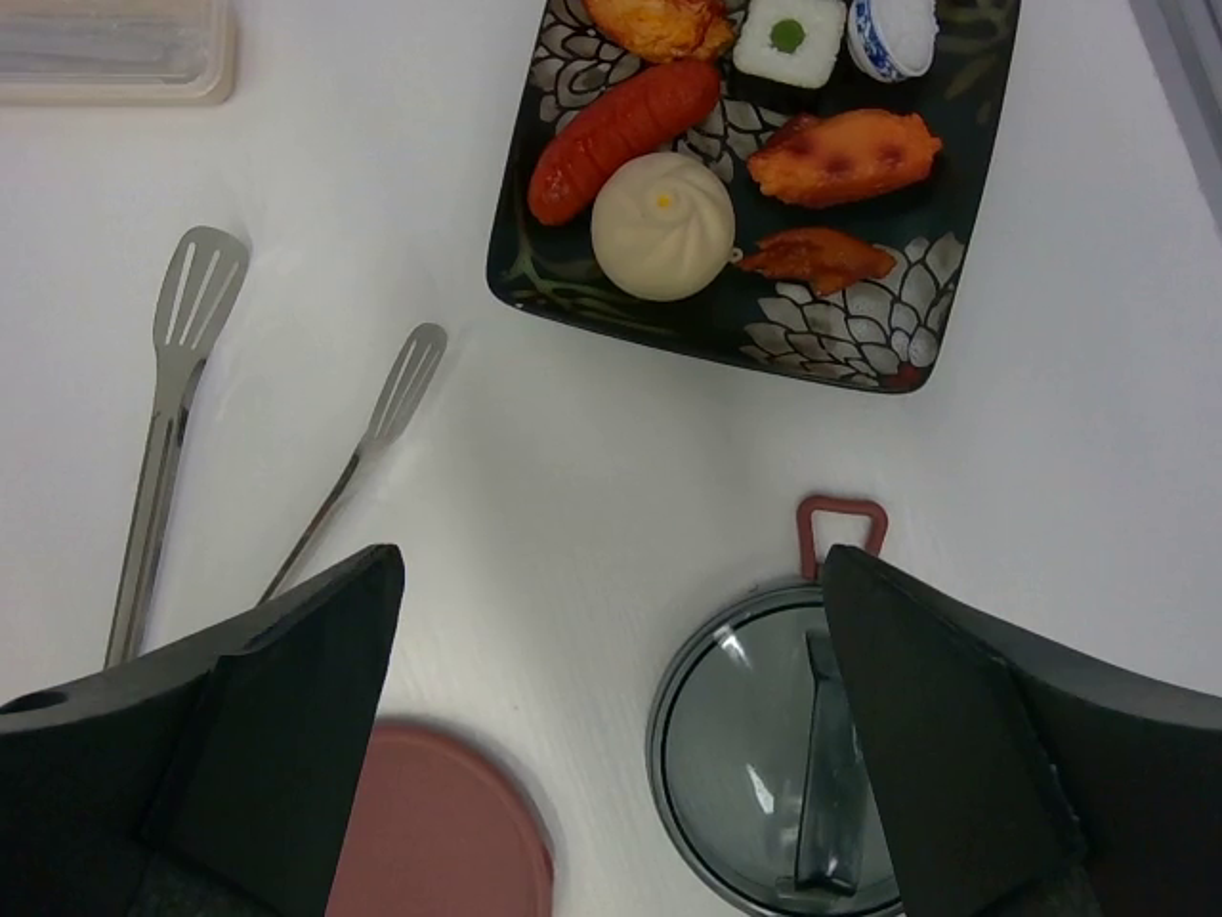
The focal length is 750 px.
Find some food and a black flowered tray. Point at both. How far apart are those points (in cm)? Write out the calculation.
Food: pixel (663, 100), depth ≈ 30.4 cm
Black flowered tray: pixel (871, 335), depth ≈ 31.0 cm
Gap in the image plane ≈ 12.9 cm
Depth gap = 31.0 - 30.4 = 0.6 cm
Total distance = √(gap in the image plane² + depth gap²) = √(12.9² + 0.6²) = 12.9 cm
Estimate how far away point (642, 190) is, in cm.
29.0
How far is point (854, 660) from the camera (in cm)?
13.3
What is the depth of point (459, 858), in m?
0.33
